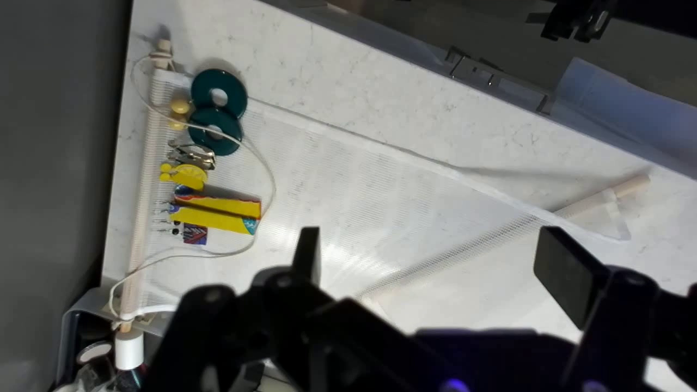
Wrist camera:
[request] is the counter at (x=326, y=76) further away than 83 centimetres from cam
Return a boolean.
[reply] False
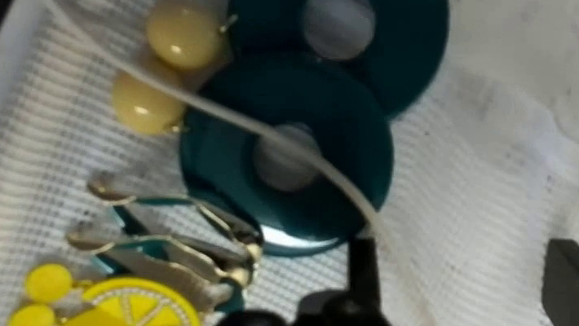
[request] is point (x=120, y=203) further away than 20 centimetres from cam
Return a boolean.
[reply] False
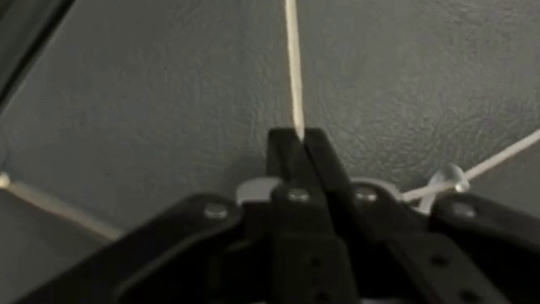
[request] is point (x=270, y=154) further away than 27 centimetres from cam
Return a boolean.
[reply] False
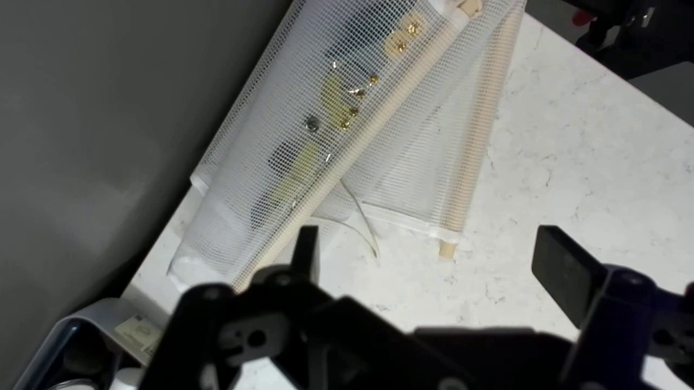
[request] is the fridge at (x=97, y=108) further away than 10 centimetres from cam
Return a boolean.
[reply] True
